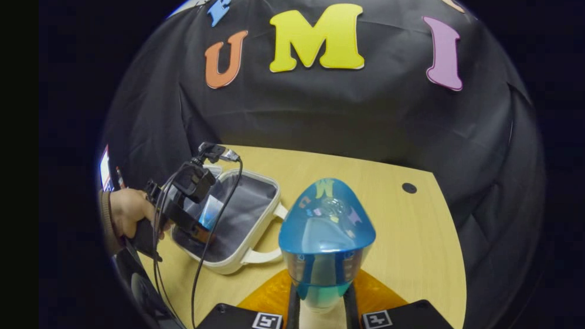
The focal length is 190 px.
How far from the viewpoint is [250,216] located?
44.4cm

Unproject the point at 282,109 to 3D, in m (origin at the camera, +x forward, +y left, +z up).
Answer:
(0.758, 0.045, 0.257)

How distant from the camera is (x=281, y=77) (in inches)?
26.94

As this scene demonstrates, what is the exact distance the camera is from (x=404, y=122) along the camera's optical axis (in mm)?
580

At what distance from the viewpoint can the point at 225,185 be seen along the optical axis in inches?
21.24

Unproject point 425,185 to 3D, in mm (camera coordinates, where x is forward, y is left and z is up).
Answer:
(540, -451, -60)

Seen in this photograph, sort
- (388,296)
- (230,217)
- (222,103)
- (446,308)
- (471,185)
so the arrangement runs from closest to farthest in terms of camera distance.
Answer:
1. (388,296)
2. (446,308)
3. (230,217)
4. (471,185)
5. (222,103)

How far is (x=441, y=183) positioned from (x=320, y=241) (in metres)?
0.828

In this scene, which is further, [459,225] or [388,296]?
[459,225]

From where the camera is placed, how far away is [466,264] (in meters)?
0.594

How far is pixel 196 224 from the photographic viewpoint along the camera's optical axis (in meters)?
0.303

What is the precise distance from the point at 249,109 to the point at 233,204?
52.9cm

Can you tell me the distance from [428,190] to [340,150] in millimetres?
378

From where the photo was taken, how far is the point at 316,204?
8.2cm

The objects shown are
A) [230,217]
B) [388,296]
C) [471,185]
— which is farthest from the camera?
[471,185]

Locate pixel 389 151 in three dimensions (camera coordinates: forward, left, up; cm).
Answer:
(66.5, -36.3, 7.1)

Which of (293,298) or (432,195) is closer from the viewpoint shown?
(293,298)

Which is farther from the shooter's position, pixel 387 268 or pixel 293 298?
pixel 387 268

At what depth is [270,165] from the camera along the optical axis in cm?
73.8

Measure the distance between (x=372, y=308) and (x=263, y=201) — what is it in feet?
1.433

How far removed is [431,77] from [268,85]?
59.9 cm

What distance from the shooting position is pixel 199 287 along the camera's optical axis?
0.965ft

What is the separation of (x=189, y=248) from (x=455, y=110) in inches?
34.90
